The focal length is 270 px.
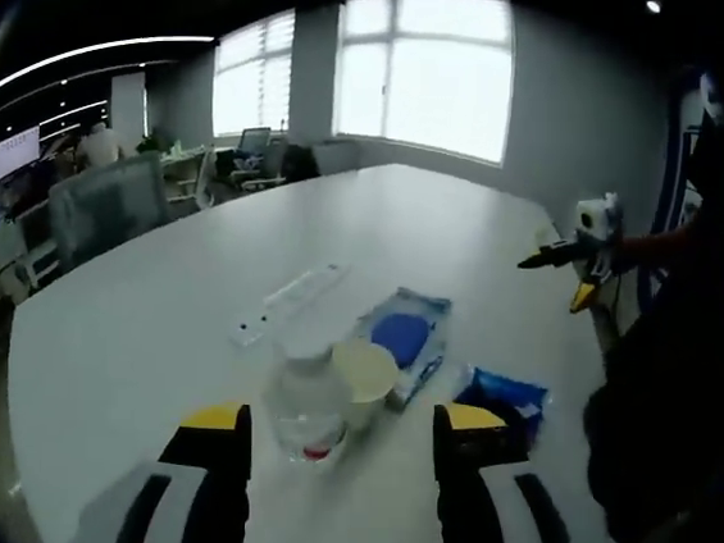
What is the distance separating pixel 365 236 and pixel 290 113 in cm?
296.5

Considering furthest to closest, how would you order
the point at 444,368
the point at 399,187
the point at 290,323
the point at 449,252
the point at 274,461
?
the point at 399,187, the point at 449,252, the point at 290,323, the point at 444,368, the point at 274,461

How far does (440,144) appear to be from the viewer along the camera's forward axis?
224.3 centimetres

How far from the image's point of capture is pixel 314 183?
1.09 metres

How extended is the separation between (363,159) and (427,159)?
2.266ft

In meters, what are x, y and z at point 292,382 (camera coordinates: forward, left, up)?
(0.143, 0.040, -0.064)

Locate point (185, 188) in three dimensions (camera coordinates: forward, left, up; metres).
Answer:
(2.275, 1.821, 0.866)

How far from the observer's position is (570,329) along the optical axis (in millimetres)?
401

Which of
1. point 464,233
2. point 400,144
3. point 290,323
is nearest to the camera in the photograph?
point 290,323

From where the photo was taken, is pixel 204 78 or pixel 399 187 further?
pixel 204 78

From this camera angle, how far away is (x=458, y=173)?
7.274 ft

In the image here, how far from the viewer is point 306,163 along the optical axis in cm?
216.9

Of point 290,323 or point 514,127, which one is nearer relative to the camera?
point 290,323

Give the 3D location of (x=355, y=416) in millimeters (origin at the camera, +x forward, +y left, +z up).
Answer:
(234, 6, -140)

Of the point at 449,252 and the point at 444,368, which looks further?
the point at 449,252

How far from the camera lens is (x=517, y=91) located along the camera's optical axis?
62.36 inches

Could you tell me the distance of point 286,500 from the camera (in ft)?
0.61

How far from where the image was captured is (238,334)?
1.217 ft

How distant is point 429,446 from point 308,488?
13.8 cm

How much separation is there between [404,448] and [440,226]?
0.64 meters

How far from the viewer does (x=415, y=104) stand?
2.18m

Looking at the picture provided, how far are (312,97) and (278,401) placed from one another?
10.673ft

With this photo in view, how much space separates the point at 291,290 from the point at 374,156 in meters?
2.43
